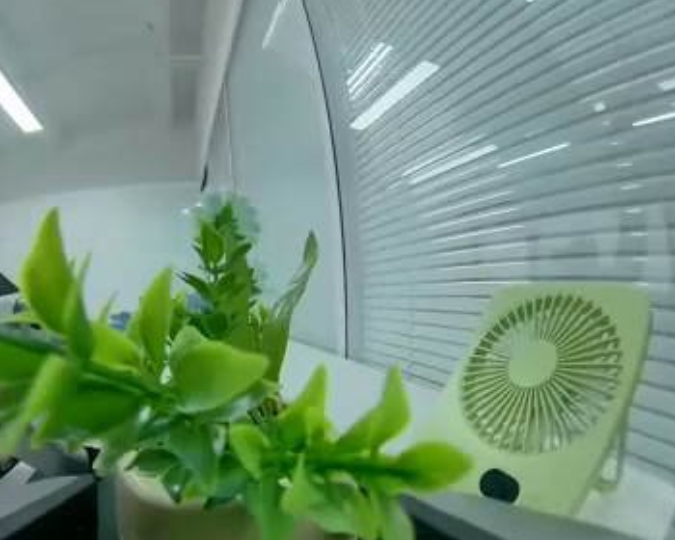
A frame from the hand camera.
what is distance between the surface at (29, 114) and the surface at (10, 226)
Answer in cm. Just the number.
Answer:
142.7
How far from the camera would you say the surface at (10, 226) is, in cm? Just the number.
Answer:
181.4
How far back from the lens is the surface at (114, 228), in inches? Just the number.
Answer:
93.7
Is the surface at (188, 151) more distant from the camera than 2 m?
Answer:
Yes.
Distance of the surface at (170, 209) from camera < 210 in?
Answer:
Yes.
